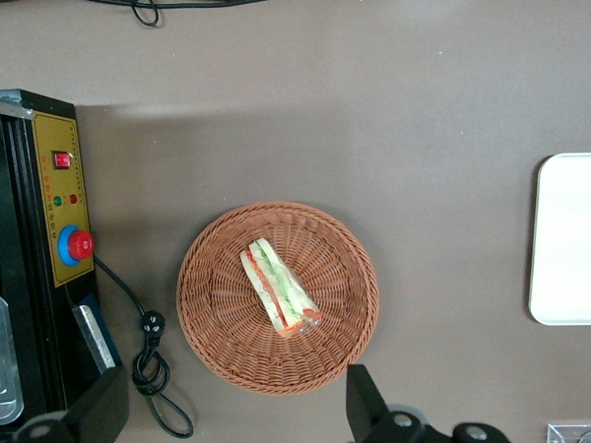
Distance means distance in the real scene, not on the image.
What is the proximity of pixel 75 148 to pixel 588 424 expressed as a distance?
35.72 inches

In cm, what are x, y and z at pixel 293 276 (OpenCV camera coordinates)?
(-0.3, 7.7, 53.9)

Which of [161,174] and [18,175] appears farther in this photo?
[161,174]

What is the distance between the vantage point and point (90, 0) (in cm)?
55.1

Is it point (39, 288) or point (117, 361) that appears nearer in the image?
point (39, 288)

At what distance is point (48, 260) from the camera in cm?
47.0

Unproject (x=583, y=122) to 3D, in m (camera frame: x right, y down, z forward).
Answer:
(0.425, -0.146, 0.564)

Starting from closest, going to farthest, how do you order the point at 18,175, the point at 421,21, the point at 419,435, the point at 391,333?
1. the point at 419,435
2. the point at 18,175
3. the point at 421,21
4. the point at 391,333

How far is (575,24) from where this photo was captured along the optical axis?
548 millimetres

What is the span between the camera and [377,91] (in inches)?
22.23

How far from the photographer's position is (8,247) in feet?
1.436

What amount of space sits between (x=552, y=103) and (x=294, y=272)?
45.4 centimetres

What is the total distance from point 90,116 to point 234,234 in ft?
0.938

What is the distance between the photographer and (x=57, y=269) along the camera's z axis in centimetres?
48.8

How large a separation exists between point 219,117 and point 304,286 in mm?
285

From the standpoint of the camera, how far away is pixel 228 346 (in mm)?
582

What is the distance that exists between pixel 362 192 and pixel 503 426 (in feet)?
1.473

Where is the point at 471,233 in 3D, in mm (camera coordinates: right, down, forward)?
(270, 19, 587)

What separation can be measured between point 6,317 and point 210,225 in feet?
0.902

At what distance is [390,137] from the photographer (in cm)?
57.2

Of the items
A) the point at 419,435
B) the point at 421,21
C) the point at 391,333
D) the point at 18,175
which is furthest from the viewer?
the point at 391,333

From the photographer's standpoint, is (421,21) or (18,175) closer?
(18,175)

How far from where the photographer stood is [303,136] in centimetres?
57.4
